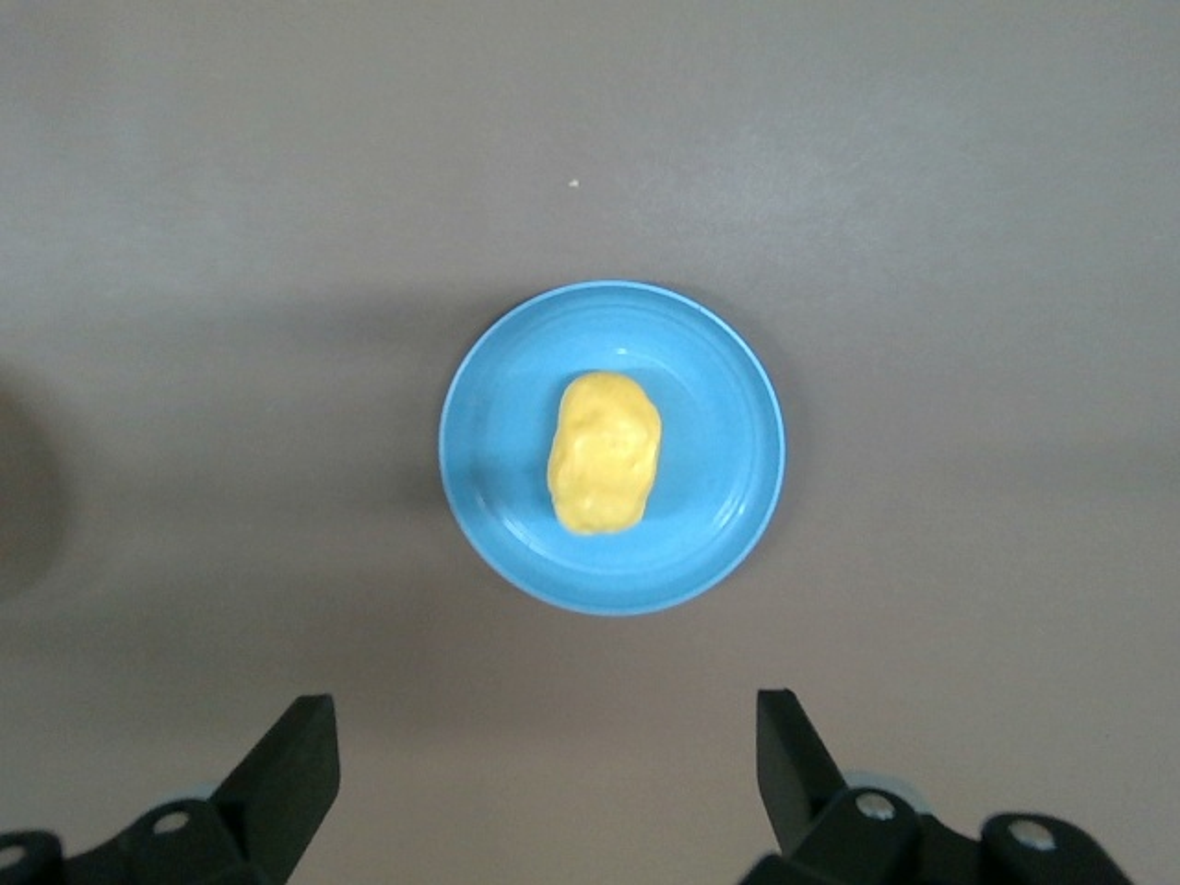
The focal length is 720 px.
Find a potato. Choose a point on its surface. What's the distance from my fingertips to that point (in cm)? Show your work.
Where the fingertips would meet: at (547, 705), depth ~ 16.4 cm
Potato: at (607, 452), depth ~ 37.2 cm
Ahead = object depth - fingertip depth = 37.2 - 16.4 = 20.8 cm
Right of the fingertips ~ 1.7 cm
Down from the fingertips ~ -5.6 cm
Straight-line distance = sqrt(ahead**2 + right**2 + down**2) = sqrt(20.8**2 + 1.7**2 + (-5.6)**2) = 21.6 cm
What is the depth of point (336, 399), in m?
0.434
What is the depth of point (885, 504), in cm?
42.0
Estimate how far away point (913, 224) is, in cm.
38.0
